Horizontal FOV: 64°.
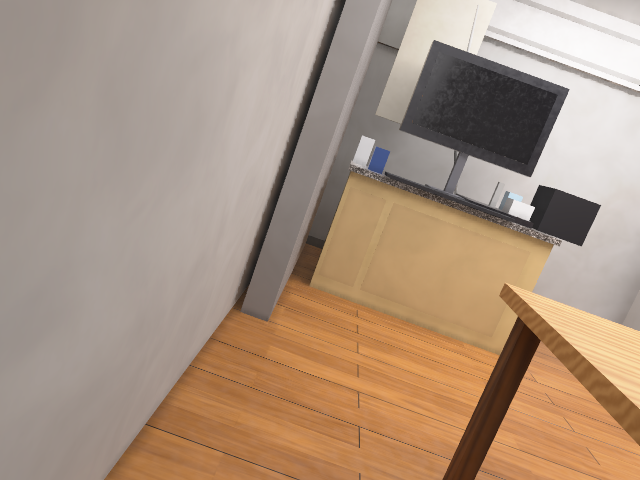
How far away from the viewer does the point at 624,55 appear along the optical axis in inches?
163.58

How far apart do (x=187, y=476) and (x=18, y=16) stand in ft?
4.248

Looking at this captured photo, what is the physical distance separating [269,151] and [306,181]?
47.4 cm

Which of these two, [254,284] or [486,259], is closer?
[254,284]

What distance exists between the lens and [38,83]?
1.626ft

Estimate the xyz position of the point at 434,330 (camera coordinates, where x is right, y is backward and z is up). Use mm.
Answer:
(780, -3467, -617)

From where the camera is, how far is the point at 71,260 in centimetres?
69.6

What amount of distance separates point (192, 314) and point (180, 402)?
31.3 cm

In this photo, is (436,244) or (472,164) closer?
(436,244)

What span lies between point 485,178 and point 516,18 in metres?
1.316

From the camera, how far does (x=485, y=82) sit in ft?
11.158

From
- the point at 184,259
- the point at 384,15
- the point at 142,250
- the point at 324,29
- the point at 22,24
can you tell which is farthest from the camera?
the point at 384,15

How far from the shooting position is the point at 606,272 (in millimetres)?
4557

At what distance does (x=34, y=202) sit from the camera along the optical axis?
0.561m

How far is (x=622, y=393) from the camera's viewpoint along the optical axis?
3.173 ft

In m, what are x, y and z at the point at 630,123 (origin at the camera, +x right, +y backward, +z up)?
(2.628, -4.307, 0.986)

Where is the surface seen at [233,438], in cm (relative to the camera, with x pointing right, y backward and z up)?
(-27.8, -163.7, -63.9)

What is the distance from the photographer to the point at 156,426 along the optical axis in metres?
1.564

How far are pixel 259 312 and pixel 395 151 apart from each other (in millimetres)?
2392

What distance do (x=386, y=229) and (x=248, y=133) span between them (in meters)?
1.957

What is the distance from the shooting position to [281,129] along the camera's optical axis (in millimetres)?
2140

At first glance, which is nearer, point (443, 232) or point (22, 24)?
point (22, 24)

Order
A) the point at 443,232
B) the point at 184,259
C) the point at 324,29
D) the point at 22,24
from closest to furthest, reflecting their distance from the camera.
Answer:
the point at 22,24 < the point at 184,259 < the point at 324,29 < the point at 443,232
